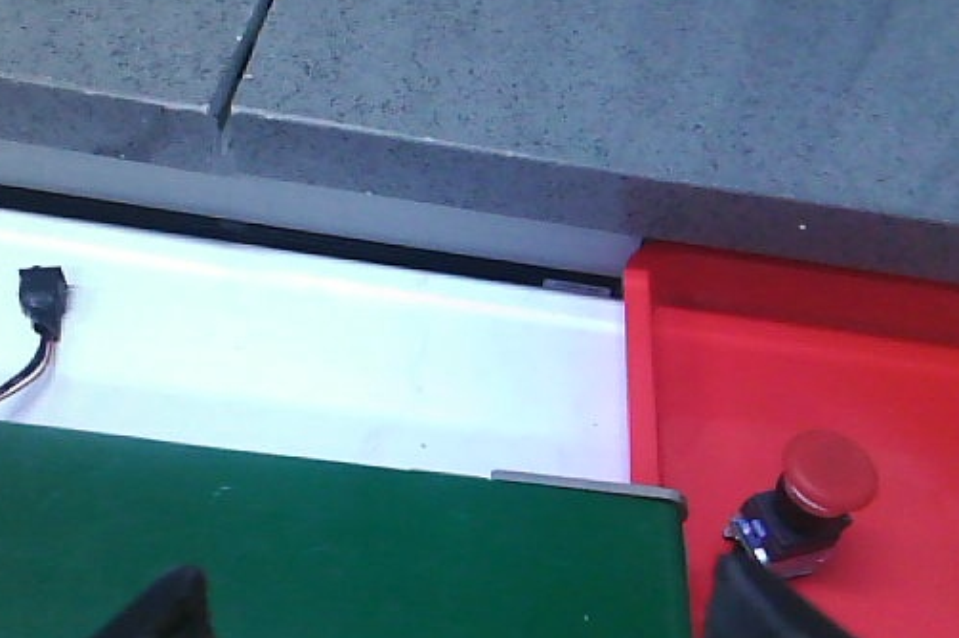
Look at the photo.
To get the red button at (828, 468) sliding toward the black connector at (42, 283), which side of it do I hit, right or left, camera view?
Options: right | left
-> right
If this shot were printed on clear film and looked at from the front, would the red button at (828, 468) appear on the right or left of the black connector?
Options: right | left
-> right
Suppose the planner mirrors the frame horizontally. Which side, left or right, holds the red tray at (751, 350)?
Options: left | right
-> left
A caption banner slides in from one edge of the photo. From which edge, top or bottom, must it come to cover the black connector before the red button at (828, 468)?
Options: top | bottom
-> top
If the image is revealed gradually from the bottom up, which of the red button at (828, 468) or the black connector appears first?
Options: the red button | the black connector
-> the red button
